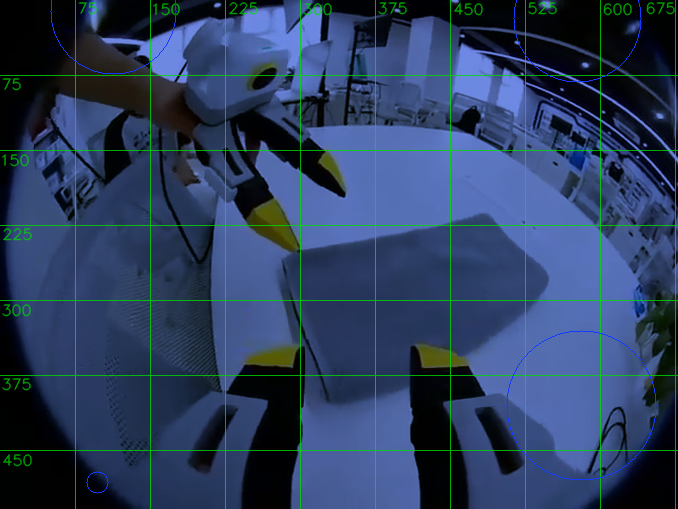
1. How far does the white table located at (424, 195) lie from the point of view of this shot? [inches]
16.6 inches
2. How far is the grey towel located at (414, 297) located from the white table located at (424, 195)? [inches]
9.7 inches
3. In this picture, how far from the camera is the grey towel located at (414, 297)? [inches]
9.8 inches
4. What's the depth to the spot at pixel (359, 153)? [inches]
22.2 inches
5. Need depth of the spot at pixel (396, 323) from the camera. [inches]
8.9 inches
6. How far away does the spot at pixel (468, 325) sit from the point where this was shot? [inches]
8.8 inches
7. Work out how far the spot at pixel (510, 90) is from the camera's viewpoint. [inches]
153.8 inches
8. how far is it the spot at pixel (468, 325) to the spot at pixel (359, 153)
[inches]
19.5 inches
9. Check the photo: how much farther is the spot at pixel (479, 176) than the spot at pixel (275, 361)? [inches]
18.3 inches
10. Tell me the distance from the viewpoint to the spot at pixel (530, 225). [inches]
15.5 inches
